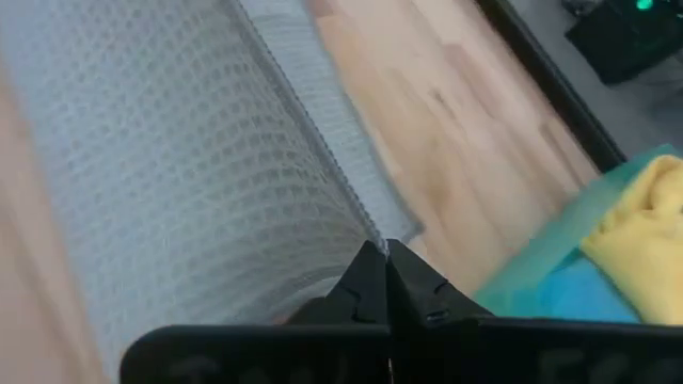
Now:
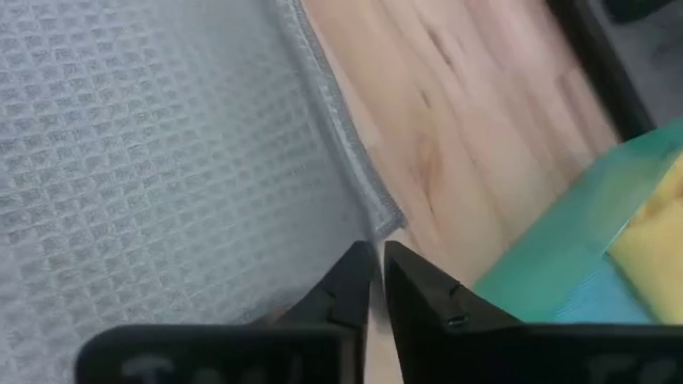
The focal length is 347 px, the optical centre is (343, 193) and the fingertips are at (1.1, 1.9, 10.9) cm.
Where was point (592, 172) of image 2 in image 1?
[577, 197]
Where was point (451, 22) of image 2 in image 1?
[453, 87]
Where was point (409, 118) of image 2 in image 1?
[421, 154]
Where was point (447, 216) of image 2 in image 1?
[455, 229]
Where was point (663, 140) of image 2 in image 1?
[632, 167]
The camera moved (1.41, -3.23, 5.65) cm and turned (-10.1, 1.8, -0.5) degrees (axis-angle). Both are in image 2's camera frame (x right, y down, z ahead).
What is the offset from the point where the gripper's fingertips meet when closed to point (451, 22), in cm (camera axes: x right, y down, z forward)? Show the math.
Same point in image 1: (453, 87)
Lens distortion: small
Without the rotation = (453, 87) rotated by (10.1, -1.8, 0.5) degrees = (450, 18)
Shift in y = 18 - 22 = -4 px, too small to triangulate
Depth by eye ≈ 24.8 cm
Right of the camera = (x - centre x) × depth / focal length = (451 - 343) × 24.8 / 347 = 7.7 cm
Down from the camera = (y - centre y) × depth / focal length = (22 - 193) × 24.8 / 347 = -12.2 cm
Offset = (right, down, depth) - fingertips = (7.7, -12.2, 24.8) - (1.1, 1.9, 10.9) = (6.6, -14.1, 13.9) cm
Between the fingers? no
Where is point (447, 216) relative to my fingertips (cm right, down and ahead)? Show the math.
Same point in image 1: (455, 229)
Lens distortion: small
Without the rotation = (455, 229) rotated by (10.1, -1.8, 0.5) degrees = (443, 169)
Shift in y = 169 - 216 = -47 px
Pixels from centre = 169 - 193 = -24 px
Depth = (focal length × move down - pixels from centre × move ahead) / shift = (347 × (-3.23) - (-24) × 5.65) / (-47) = (-1120.81 - (-135.6)) / (-47) = -985.21 / (-47) = 21.0 cm
Right of the camera = (x - centre x) × depth / focal length = (447 - 343) × 21.0 / 347 = 6.3 cm
Down from the camera = (y - centre y) × depth / focal length = (216 - 193) × 21.0 / 347 = 1.4 cm
Offset = (right, down, depth) - fingertips = (6.3, 1.4, 21.0) - (1.1, 1.9, 10.9) = (5.2, -0.5, 10.1) cm
Between the fingers? no
